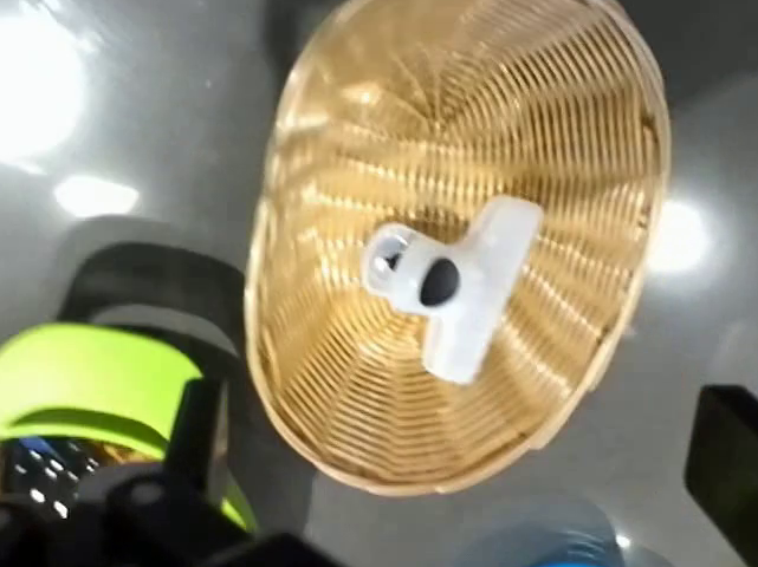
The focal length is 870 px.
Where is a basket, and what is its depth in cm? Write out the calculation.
Position in the image: (473, 92)
Opposite edges: (265, 182), (641, 264)
Size in the image = sqrt((641 - 265)**2 + (264 - 182)**2) = 385 px
Physical size ~ 16.1 cm
Distance from the camera = focal length * physical size / size in the image = 870 * 16.1 / 385 = 36.4 cm
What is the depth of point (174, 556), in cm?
10.2
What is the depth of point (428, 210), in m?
0.39
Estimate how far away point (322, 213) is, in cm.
37.7
